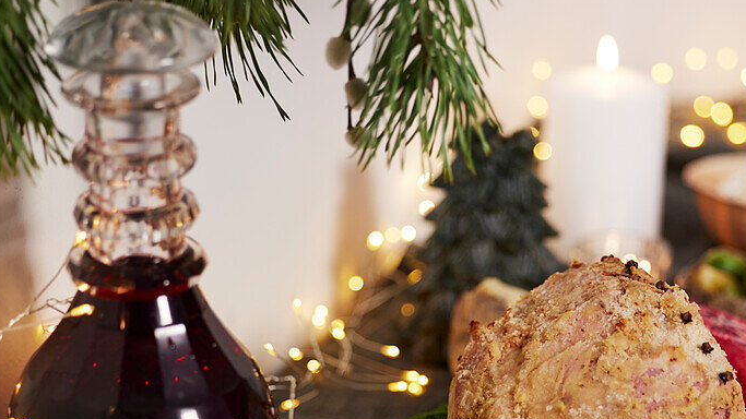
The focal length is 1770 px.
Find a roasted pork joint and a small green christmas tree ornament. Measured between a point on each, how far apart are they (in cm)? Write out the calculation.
Roasted pork joint: pixel (607, 388), depth ~ 85.0 cm
Small green christmas tree ornament: pixel (482, 234), depth ~ 123.6 cm
Gap across the image ~ 10.6 cm
Depth gap = 123.6 - 85.0 = 38.6 cm
Straight-line distance = sqrt(gap across the image**2 + depth gap**2) = sqrt(10.6**2 + 38.6**2) = 40.0 cm
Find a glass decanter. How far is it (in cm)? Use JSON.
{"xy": [140, 366], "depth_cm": 78.5}
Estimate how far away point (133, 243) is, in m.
0.779
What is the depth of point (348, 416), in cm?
112.0
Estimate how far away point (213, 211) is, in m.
1.081
